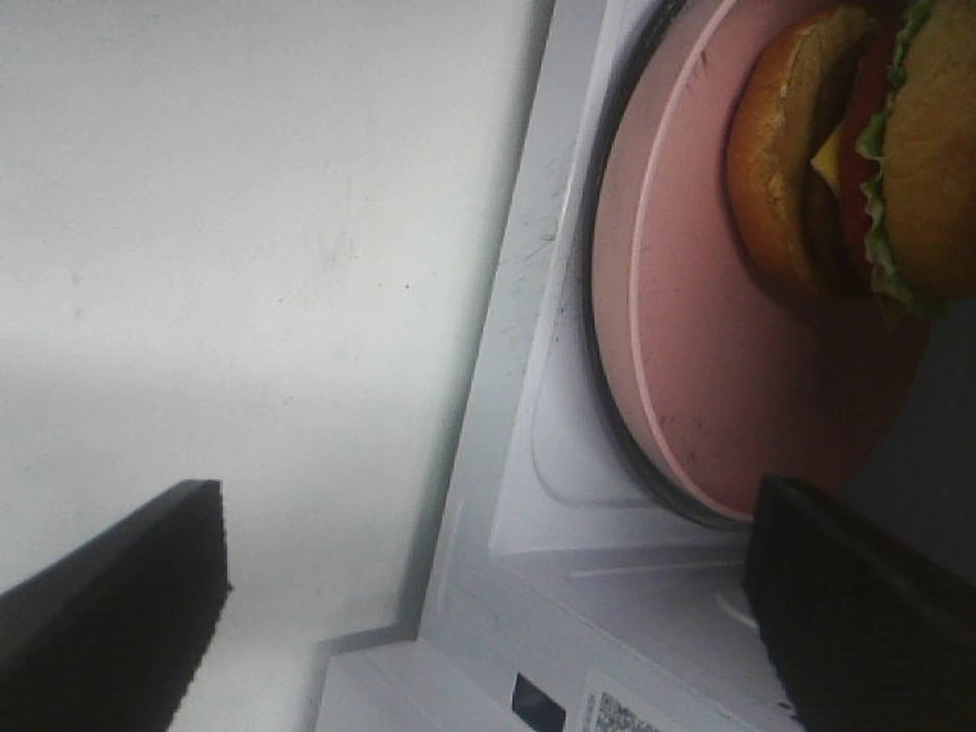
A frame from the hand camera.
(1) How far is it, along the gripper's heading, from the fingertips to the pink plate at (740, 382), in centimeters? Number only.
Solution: 17.7
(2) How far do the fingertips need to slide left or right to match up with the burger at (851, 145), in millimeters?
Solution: right: 117
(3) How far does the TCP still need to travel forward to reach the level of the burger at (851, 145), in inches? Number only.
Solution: 5.6
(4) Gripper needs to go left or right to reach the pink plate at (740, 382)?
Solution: right
